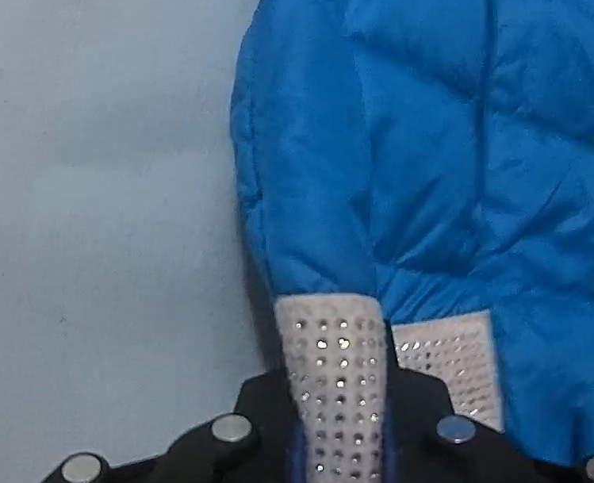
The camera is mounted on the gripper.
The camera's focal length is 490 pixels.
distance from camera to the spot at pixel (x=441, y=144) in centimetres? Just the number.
13.4
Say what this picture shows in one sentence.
A black gripper with pale, studded finger pads is at the edge of a bright blue quilted item lying on a light surface.
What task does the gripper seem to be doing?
It seems to be grasping or handling a piece of padded fabric, perhaps to fold or move it.
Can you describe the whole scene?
A bright blue, quilted fabric item, possibly a jacket, lies on a plain pale blue-grey surface. At the bottom, a black gripper with round silver fasteners reaches in, and its pale finger pads are covered in rows of shiny dots. The left side of the surface is empty.
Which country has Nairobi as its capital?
Nairobi is the capital of Kenya.
